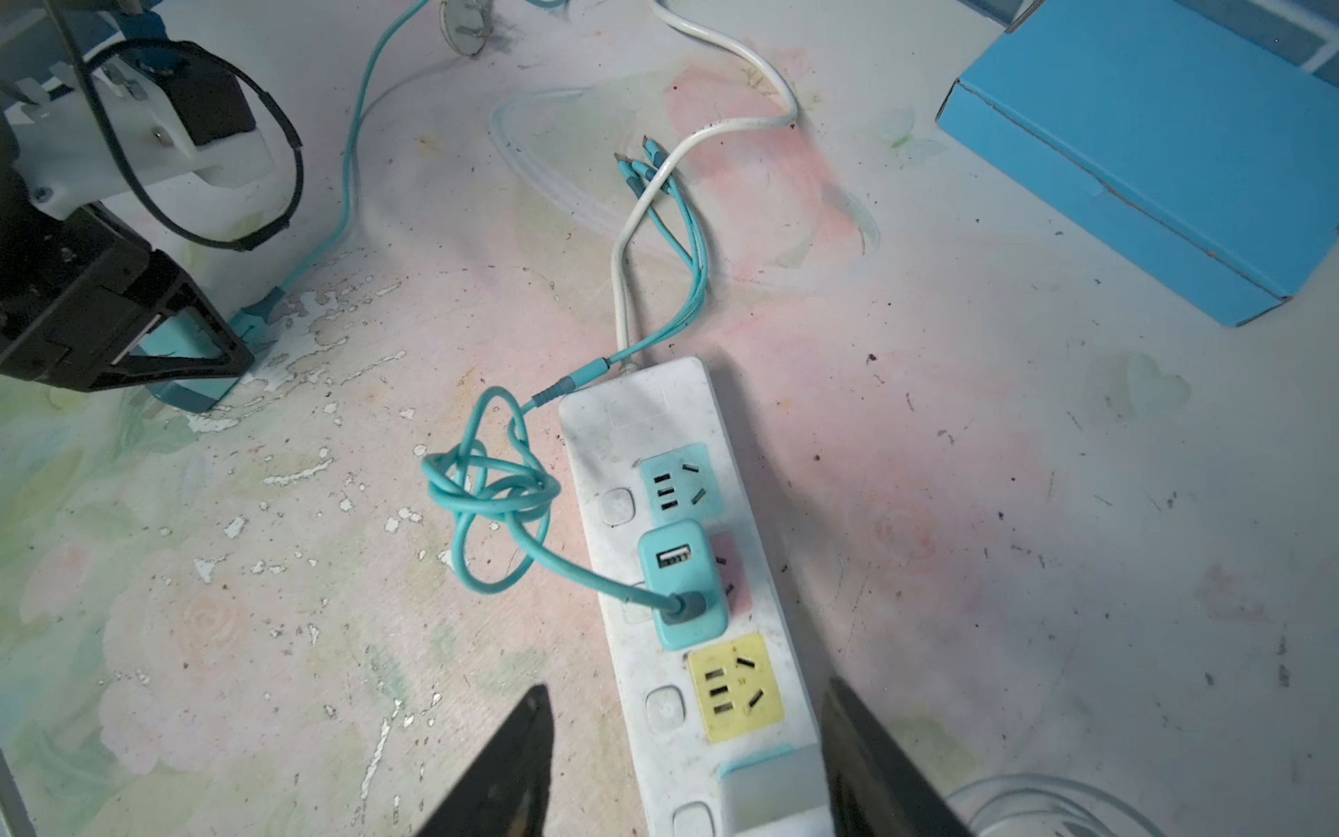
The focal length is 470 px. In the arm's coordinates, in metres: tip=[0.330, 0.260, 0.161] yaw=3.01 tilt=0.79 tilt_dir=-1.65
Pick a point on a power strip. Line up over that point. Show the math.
Power strip: at (718, 713)
Spot straight below the gripper: (693, 648)
Error right in the image ~ 0.010 m
Error up in the image ~ -0.024 m
Image right, in the arm's axes = (cos(yaw), sin(yaw)) = (cos(3.01), sin(3.01)) = (-0.991, 0.131)
Image up, in the arm's axes = (-sin(yaw), cos(yaw)) = (-0.131, -0.991)
Move = error right * image right + error up * image up = 0.010 * (-0.991, 0.131) + (-0.024) * (-0.131, -0.991) = (-0.007, 0.025) m
Target = tip + move = (0.330, 0.260) + (-0.007, 0.025) = (0.323, 0.285) m
Length of the move = sqrt((-0.007)**2 + 0.025**2) = 0.026 m
Lined up already (within 0.02 m)? 0.026 >= 0.02, so no
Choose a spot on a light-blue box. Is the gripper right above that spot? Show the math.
Light-blue box: at (1146, 120)
Spot straight below the gripper: (693, 648)
Error right in the image ~ 0.254 m
Error up in the image ~ 0.258 m
Image right, in the arm's axes = (cos(yaw), sin(yaw)) = (cos(3.01), sin(3.01)) = (-0.991, 0.131)
Image up, in the arm's axes = (-sin(yaw), cos(yaw)) = (-0.131, -0.991)
Move = error right * image right + error up * image up = 0.254 * (-0.991, 0.131) + 0.258 * (-0.131, -0.991) = (-0.286, -0.222) m
Target = tip + move = (0.330, 0.260) + (-0.286, -0.222) = (0.044, 0.038) m
Length of the move = sqrt((-0.286)**2 + (-0.222)**2) = 0.362 m
Lined up (within 0.02 m)? 0.362 >= 0.02, so no
